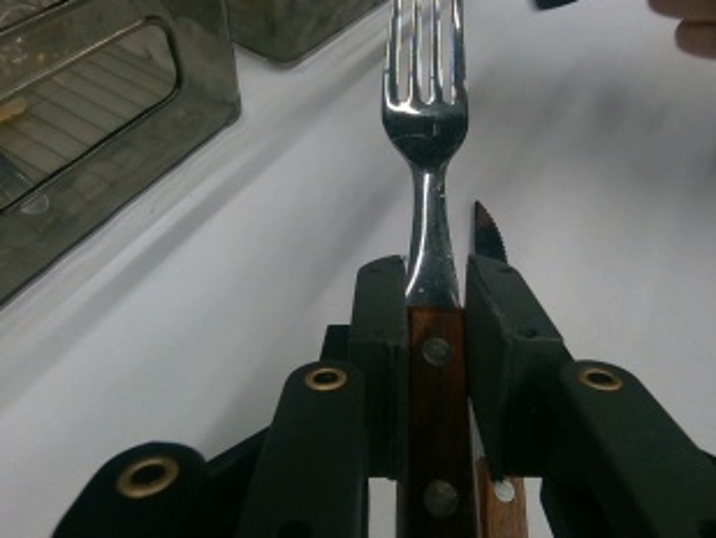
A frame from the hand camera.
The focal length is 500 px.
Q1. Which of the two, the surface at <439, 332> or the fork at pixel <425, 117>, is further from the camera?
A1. the fork at pixel <425, 117>

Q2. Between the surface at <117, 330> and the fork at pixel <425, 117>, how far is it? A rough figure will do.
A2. 5 inches

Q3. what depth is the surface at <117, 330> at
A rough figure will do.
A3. 7 inches

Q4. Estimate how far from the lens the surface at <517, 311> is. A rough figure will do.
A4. 3 inches

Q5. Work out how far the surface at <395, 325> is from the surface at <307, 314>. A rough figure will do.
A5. 4 inches

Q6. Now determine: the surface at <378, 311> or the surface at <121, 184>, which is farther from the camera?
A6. the surface at <121, 184>

